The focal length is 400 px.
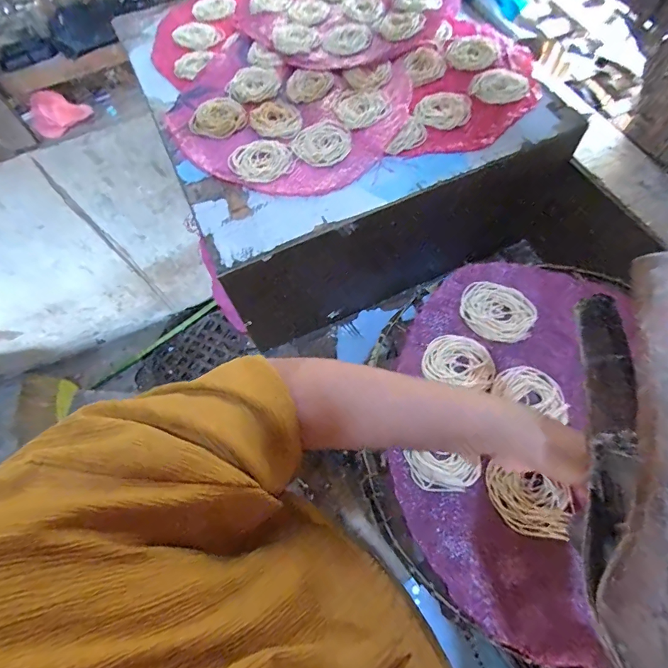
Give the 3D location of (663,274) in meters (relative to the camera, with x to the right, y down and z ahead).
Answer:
(0.153, -0.028, 0.188)

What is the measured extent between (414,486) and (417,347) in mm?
146

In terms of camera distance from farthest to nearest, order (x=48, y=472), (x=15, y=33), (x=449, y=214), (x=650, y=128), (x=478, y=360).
(x=15, y=33), (x=650, y=128), (x=449, y=214), (x=478, y=360), (x=48, y=472)

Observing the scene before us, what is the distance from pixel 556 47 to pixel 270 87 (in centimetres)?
61.2

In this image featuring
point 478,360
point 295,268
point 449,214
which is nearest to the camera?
point 478,360

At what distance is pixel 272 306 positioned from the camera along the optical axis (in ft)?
1.859

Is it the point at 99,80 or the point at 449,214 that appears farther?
the point at 99,80

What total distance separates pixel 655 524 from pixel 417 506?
0.736 feet

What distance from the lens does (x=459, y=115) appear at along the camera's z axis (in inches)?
21.62

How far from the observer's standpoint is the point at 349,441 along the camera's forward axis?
0.336 meters

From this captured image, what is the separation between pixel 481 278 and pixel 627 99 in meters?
0.572

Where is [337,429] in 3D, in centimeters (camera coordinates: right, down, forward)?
(0.3, 7.9, 33.3)

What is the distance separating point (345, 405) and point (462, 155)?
0.381m

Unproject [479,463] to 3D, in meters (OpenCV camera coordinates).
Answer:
(0.141, 0.125, 0.391)

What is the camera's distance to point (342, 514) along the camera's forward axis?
1.853 ft

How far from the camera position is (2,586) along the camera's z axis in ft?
0.517

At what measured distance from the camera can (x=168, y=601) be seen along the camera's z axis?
191mm

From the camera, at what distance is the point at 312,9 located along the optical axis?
0.663 m

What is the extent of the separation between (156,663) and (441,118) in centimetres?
61.6

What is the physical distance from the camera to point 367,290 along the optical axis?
66.1 centimetres

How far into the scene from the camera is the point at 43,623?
0.160 metres

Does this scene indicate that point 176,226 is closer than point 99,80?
No

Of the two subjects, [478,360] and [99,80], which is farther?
[99,80]
